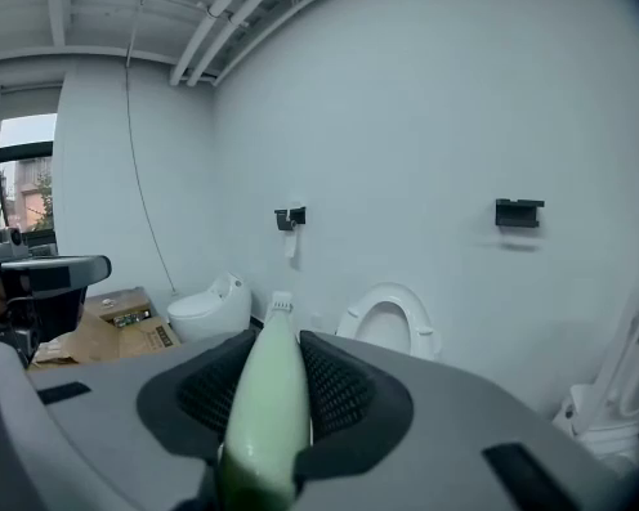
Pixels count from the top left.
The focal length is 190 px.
Question: How far away does the raised seat near [391, 321] sit from the point where this was shot, in centimetres?
Answer: about 69.6 cm

Question: How far away does the spot at [388, 332] sit from the point where this was shot, in centimetres?
Answer: about 70.0 cm

Question: How far away does the spot at [406, 183] sit from the point where this was shot, in centimetres?
Answer: about 83.5 cm

Question: How far away does the spot at [179, 265] sit from the point where this was shot, in centimetres?
Answer: about 156.0 cm

Question: How far away does the spot at [147, 157] sit from the point where this was shot, in centimetres?
Answer: about 118.9 cm

Question: How far away does the spot at [423, 143] sit from the point where this was shot, in centimetres?
Answer: about 74.8 cm

Question: does the spot at [327, 297] sit closer to the lens than the spot at [388, 130] does
Answer yes or no.
Answer: no

